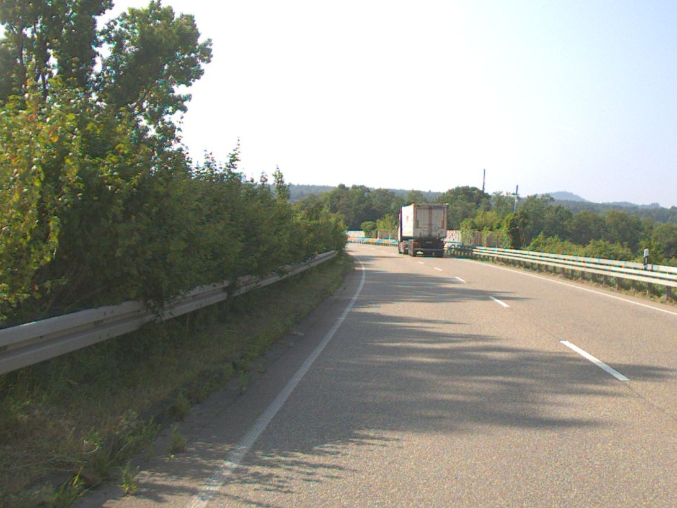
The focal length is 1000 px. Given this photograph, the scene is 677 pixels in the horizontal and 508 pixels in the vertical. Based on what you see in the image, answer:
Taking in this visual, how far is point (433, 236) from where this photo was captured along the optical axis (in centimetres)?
7269

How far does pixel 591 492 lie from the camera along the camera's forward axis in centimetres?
605

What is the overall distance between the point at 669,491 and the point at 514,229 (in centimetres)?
7044

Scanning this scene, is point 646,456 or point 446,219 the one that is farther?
point 446,219

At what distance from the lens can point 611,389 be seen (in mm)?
10094

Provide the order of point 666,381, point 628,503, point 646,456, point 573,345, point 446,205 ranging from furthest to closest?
point 446,205, point 573,345, point 666,381, point 646,456, point 628,503

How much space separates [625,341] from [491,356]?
10.5 ft

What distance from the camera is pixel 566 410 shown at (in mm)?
8938

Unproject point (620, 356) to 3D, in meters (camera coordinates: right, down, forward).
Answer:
(3.77, 1.32, 13.07)

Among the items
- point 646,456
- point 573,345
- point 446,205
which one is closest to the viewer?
point 646,456

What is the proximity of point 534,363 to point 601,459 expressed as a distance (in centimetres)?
545

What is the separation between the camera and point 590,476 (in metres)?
6.37

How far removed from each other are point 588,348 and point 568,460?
24.1 ft

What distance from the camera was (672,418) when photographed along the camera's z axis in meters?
8.48

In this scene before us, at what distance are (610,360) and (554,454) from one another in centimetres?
577

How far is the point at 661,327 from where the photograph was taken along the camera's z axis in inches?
698

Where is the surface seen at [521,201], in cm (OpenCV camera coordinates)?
(1411, -382, 7607)

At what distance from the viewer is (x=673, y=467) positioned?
6669mm

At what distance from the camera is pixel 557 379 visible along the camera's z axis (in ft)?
35.6

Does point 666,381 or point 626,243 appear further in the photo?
point 626,243

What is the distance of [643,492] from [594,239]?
5528cm

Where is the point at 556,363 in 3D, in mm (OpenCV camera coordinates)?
(2718, 1310, 12295)

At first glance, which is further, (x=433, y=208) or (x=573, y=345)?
(x=433, y=208)
